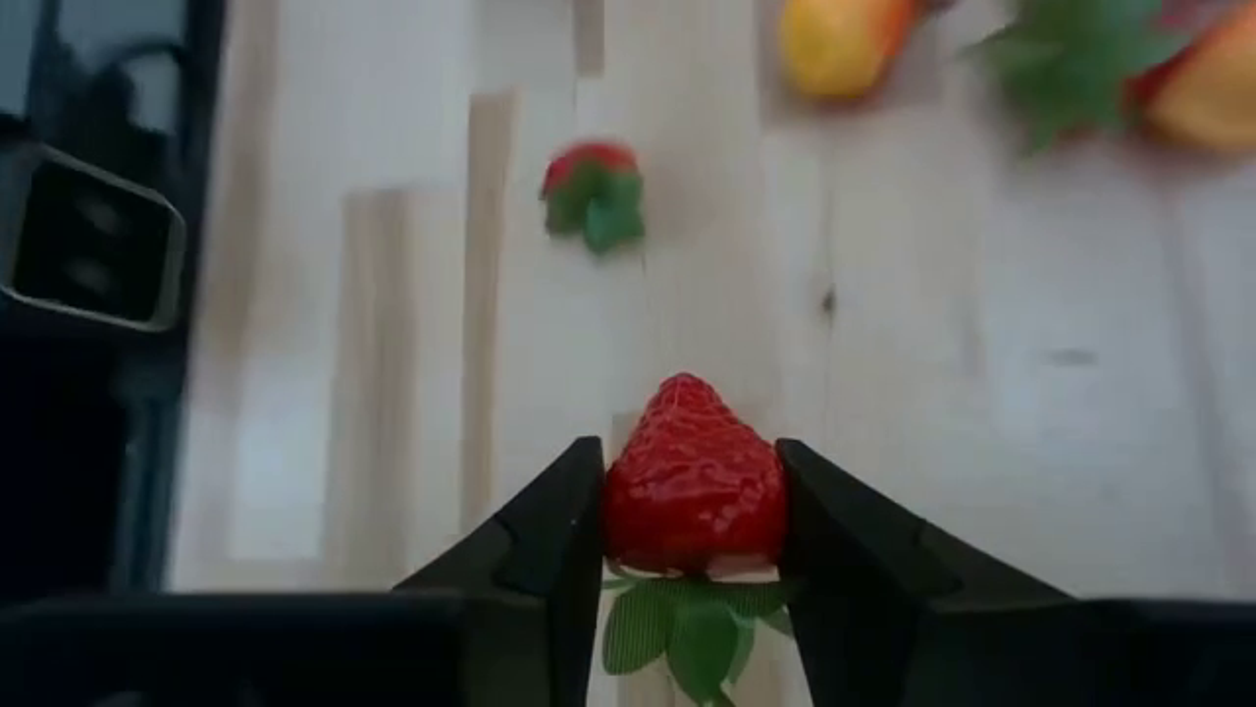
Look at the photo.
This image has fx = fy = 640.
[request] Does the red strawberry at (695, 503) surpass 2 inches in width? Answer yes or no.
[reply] no
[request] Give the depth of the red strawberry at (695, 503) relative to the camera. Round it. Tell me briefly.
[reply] In this image, the depth of the red strawberry at (695, 503) is roughly 9 centimetres.
